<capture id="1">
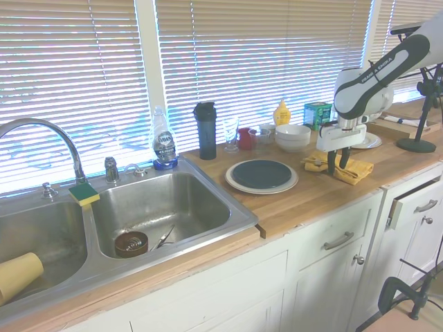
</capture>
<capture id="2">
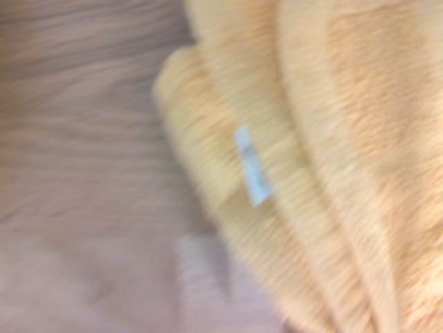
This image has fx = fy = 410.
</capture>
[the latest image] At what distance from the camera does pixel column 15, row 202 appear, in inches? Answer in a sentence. The z-distance from the camera to pixel column 15, row 202 is 6.7 inches.
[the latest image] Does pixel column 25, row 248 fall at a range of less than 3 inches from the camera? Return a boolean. False
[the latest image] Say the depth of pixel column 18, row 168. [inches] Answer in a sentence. The camera sees pixel column 18, row 168 at a depth of 6.7 inches.
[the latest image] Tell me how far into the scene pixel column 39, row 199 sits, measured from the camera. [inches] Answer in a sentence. Seen from the camera, pixel column 39, row 199 lies at a depth of 6.7 inches.
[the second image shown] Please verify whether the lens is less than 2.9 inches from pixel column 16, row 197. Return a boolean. False
